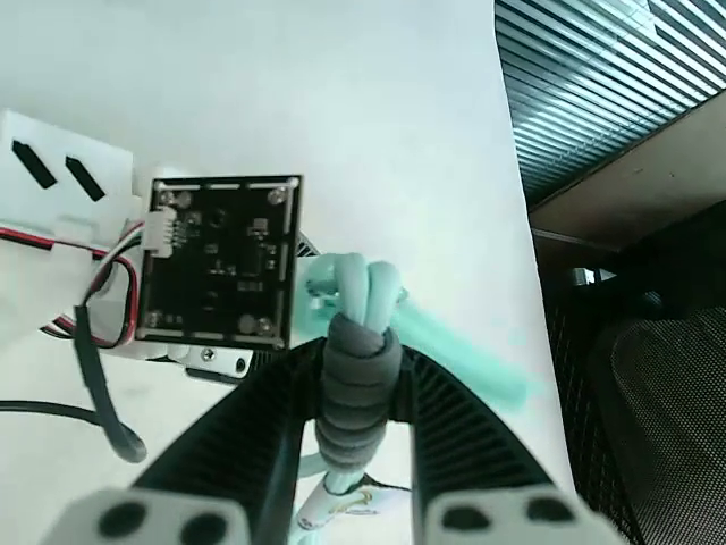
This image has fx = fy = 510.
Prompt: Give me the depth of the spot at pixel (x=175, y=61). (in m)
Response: 0.397 m or so.

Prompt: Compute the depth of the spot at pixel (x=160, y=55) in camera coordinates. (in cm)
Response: The depth is 39.1 cm.

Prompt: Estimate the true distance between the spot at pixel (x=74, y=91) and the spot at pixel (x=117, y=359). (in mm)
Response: 183 mm

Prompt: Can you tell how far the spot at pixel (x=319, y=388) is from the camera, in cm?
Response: The spot at pixel (x=319, y=388) sits about 12.1 cm away.

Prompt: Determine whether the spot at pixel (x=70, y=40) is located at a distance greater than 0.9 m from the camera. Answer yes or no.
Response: no

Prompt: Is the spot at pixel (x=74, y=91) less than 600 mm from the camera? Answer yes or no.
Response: yes

